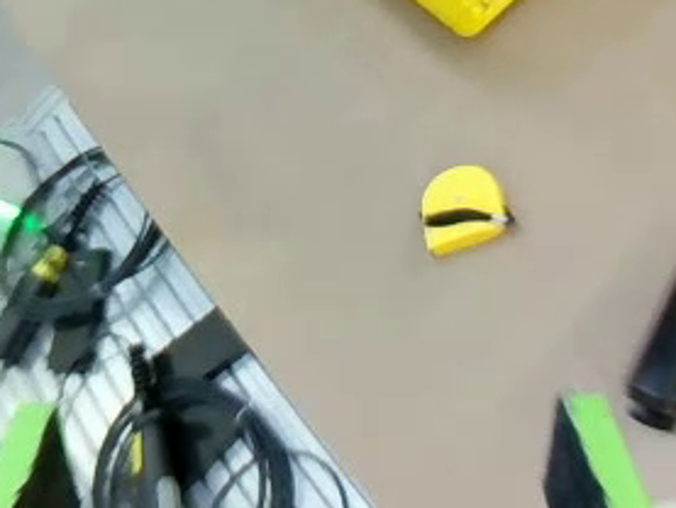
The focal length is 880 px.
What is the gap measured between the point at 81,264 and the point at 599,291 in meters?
0.645

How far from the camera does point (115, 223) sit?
40.85 inches

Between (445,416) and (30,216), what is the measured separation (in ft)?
2.255

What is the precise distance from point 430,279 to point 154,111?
36.7 cm

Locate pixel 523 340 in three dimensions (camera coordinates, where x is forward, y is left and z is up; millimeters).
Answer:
(601, -127, -61)

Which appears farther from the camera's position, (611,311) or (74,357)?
(74,357)

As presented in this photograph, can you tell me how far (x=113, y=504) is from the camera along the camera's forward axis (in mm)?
882

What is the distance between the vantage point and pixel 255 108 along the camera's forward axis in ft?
2.632

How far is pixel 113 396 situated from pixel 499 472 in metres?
0.507

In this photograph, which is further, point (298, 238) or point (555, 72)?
point (298, 238)

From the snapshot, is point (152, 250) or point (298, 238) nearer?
point (298, 238)

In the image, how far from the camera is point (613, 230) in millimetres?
597

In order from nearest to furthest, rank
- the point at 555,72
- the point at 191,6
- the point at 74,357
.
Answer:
the point at 555,72 < the point at 191,6 < the point at 74,357

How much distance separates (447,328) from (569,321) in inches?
3.51

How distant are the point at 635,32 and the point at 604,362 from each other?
0.258 m

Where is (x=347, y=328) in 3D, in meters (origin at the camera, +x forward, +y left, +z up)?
(0.670, -0.008, -0.057)

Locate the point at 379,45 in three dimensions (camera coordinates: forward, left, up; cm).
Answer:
(75.9, -3.7, 18.2)

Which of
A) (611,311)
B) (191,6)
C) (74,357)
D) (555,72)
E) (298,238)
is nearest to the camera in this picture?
(611,311)

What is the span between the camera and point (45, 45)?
1.010m

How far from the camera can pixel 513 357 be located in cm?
60.0

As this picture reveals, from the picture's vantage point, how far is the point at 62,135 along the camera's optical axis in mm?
1151

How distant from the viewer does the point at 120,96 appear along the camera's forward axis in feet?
2.960

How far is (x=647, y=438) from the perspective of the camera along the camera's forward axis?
0.534 m
